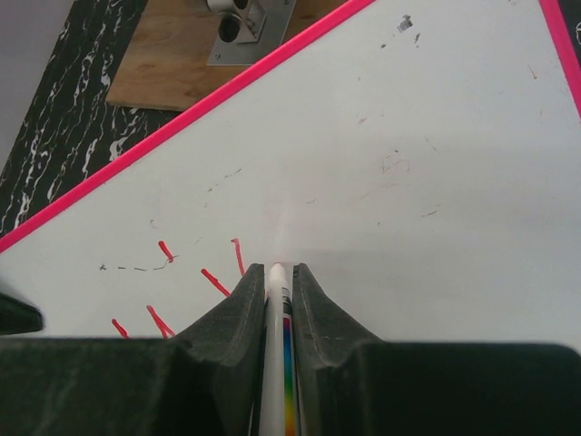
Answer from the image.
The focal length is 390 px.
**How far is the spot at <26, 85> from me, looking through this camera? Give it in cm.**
Roughly 68 cm from the viewpoint.

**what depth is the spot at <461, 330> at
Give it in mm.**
Its depth is about 204 mm.

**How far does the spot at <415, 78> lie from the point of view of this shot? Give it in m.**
0.17 m or so.

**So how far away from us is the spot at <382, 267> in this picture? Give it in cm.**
About 20 cm from the camera.

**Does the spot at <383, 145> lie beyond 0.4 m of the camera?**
No

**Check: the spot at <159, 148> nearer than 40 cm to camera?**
Yes

